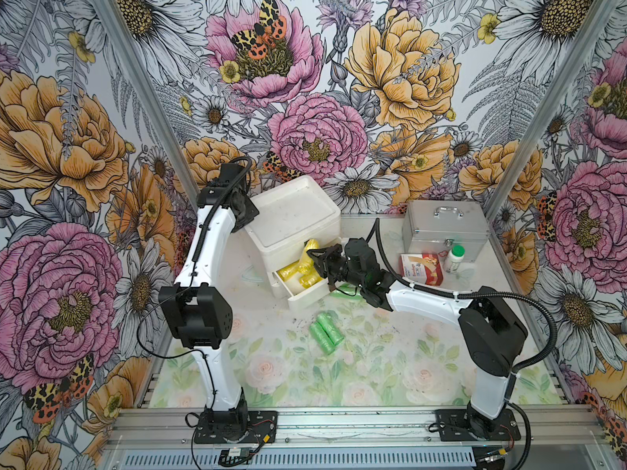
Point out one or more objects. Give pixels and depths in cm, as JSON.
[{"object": "aluminium front rail", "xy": [397, 429], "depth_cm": 76.7}, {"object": "silver metal case", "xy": [427, 231], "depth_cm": 100.2}]
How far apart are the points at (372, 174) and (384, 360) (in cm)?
65.6
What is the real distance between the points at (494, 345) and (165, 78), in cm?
106.1
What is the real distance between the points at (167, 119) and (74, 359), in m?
0.72
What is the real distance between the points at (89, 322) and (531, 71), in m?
1.33
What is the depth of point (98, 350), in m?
0.71
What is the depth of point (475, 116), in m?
0.95
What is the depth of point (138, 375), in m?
0.85
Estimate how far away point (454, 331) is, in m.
0.93
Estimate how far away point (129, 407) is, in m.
0.82
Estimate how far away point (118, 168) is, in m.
0.78
